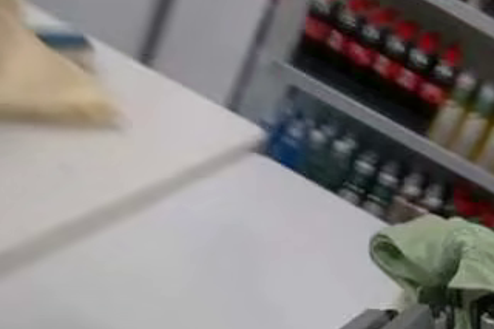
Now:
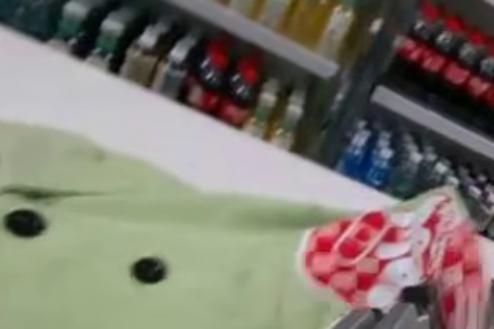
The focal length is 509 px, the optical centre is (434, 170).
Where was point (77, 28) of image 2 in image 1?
[363, 181]
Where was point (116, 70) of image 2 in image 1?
[385, 212]
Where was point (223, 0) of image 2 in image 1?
[473, 159]
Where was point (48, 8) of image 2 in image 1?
[346, 166]
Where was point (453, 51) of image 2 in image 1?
out of view
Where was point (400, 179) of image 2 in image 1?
out of view
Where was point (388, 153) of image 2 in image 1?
out of view
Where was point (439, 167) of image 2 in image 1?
out of view
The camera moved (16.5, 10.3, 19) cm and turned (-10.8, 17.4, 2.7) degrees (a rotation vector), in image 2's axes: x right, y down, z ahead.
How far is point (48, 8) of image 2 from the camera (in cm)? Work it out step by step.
In image 1: (346, 166)
Lens distortion: too large to triangulate
Depth ≈ 109.2 cm
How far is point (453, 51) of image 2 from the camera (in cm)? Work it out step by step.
In image 1: out of view, so can't triangulate
Depth ≈ 136.1 cm
